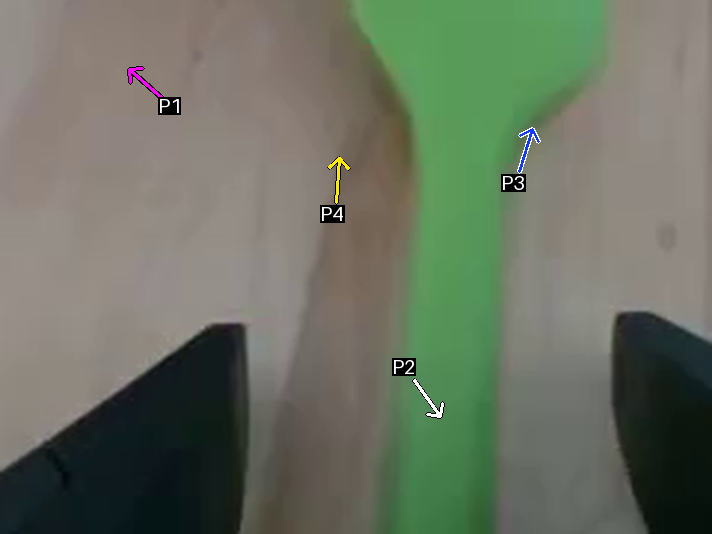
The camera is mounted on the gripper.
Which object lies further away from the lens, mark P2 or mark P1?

mark P1

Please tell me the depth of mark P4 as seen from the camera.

0.126 meters

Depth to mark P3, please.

0.125 meters

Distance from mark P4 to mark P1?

0.034 meters

